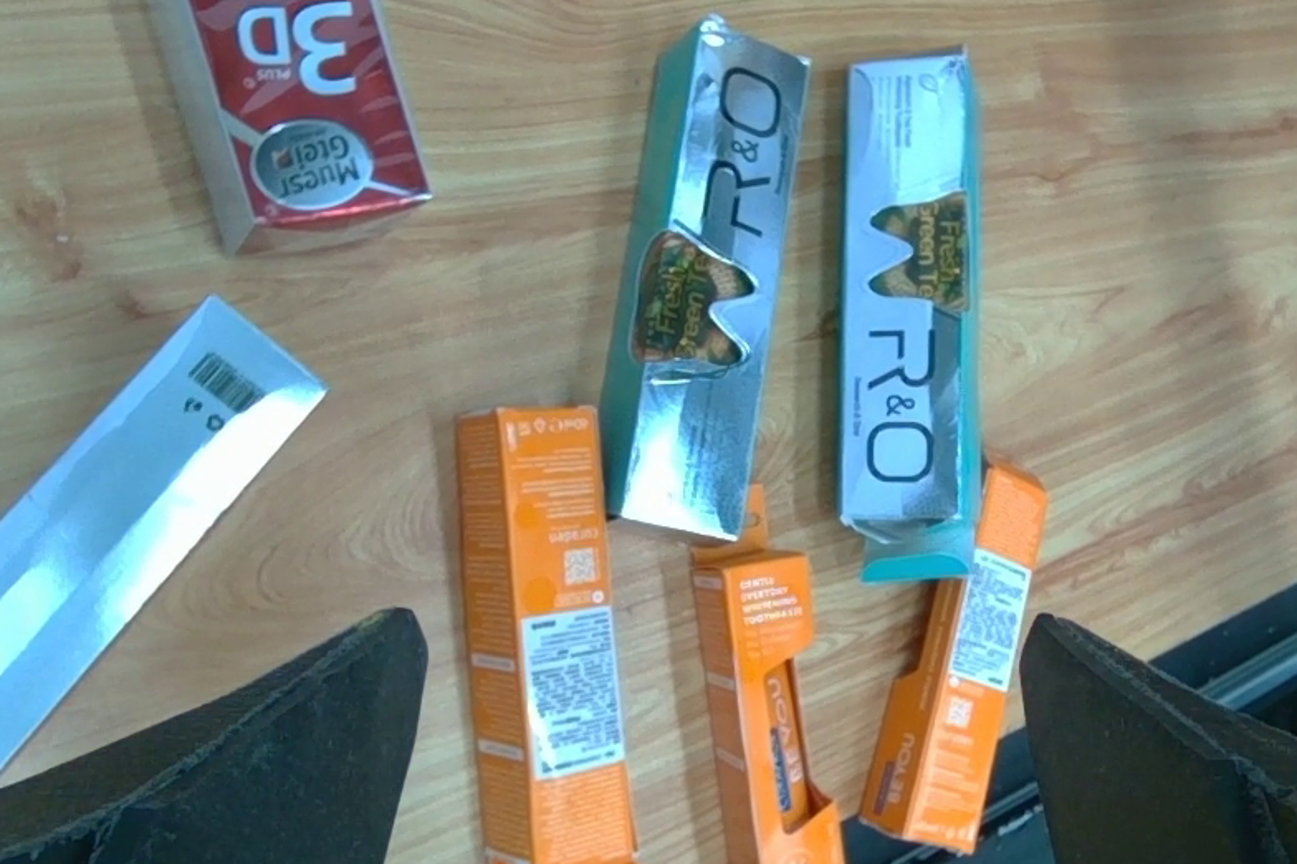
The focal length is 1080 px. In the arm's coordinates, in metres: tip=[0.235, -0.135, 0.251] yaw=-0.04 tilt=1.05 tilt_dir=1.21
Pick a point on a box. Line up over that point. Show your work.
Box: pixel (546, 687)
Spot straight below the gripper: (379, 615)
Offset right in the picture ≈ 0.049 m
Offset up in the picture ≈ -0.023 m
Picture right, in the arm's axes = (cos(yaw), sin(yaw)) = (cos(-0.04), sin(-0.04)) = (0.999, -0.040)
Picture up, in the arm's axes = (-sin(yaw), cos(yaw)) = (0.040, 0.999)
Move = offset right × picture right + offset up × picture up = 0.049 × (0.999, -0.040) + (-0.023) × (0.040, 0.999) = (0.048, -0.025) m
New position = tip + move = (0.235, -0.135) + (0.048, -0.025) = (0.283, -0.160) m
Length of the move = √(0.048² + (-0.025)²) = 0.054 m
Already lined up (within 0.02 m)? 0.054 ≥ 0.02, so no
